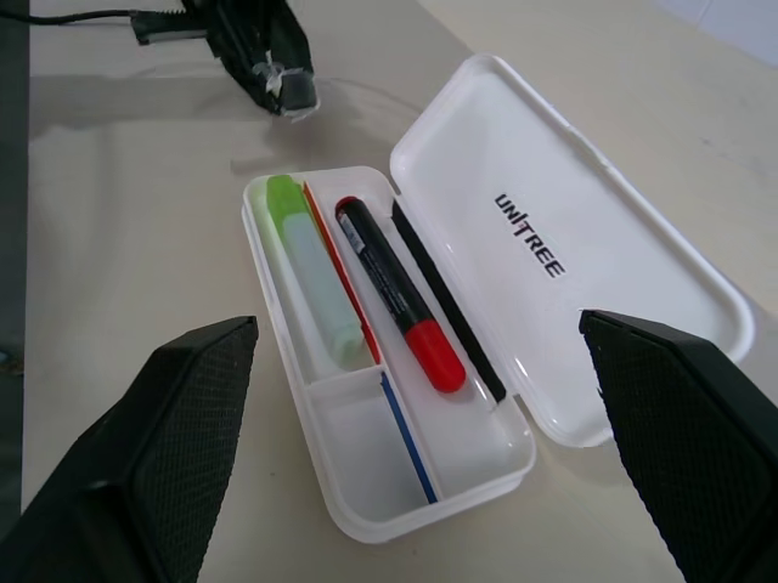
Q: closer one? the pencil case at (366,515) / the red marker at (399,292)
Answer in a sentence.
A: Weighing the pencil case at (366,515) against the red marker at (399,292) for camera distance, the nearer is the pencil case.
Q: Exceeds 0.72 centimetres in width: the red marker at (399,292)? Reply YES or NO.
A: YES.
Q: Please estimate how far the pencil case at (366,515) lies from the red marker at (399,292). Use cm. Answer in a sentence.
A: The 3D distance between the pencil case at (366,515) and the red marker at (399,292) comes to 10.4 centimetres.
